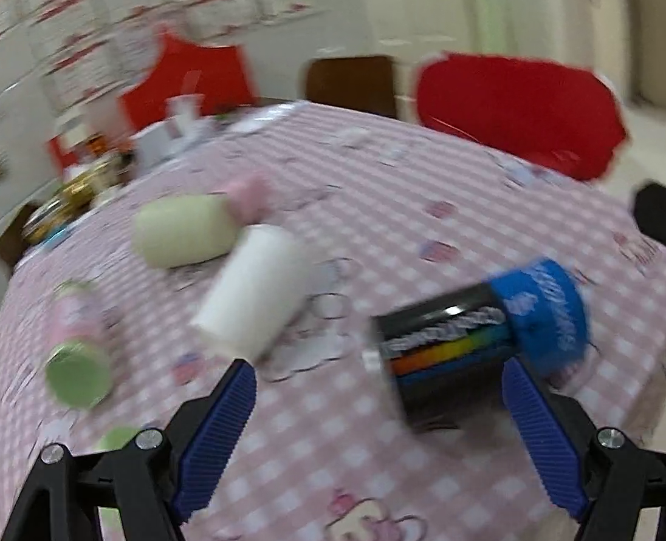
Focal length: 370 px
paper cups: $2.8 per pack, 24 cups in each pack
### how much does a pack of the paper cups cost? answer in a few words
$2.8 per pack

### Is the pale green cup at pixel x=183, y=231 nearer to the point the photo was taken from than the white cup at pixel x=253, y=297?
No.

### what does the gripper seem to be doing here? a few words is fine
reaching for a cup

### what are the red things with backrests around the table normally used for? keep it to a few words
sitting on

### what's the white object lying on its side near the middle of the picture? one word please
cup

